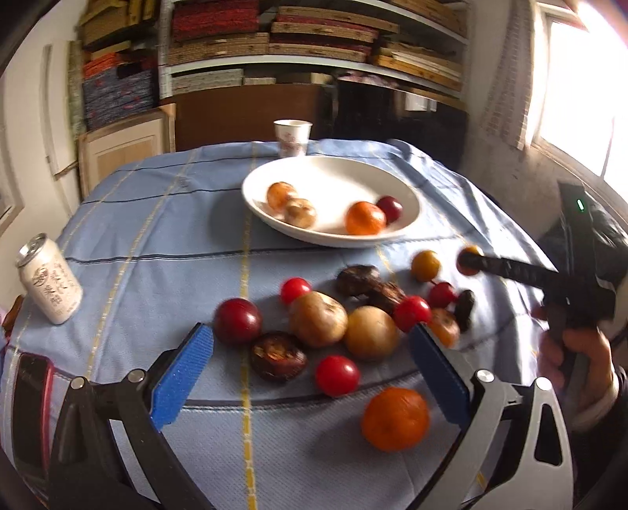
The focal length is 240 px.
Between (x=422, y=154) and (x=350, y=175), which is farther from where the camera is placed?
(x=422, y=154)

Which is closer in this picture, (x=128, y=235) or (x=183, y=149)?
(x=128, y=235)

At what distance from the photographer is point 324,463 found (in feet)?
0.38

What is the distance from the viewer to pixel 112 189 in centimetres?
37.0

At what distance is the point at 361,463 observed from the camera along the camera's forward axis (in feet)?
0.38

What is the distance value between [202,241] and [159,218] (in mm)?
105

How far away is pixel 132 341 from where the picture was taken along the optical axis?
0.551ft

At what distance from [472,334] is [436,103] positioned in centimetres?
151.0

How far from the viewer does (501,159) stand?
1090 millimetres

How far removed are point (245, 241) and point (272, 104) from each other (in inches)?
44.70

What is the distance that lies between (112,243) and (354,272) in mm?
325

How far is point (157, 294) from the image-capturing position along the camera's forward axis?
21.1 cm

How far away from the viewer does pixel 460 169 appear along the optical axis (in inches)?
56.04

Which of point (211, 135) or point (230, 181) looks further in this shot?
point (211, 135)

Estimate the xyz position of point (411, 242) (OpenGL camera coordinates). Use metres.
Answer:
(0.136, 0.022, -0.306)

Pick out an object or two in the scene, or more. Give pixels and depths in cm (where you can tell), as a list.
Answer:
- dark red plum [238,320]: 16.6 cm
- paper cup [293,137]: 45.8 cm
- red case [31,400]
- drink can [49,281]
- brown fruit [318,318]: 16.8 cm
- orange [395,418]: 11.3 cm

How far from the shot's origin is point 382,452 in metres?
0.12

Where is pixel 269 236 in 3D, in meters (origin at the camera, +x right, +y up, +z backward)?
(-0.050, 0.027, -0.290)
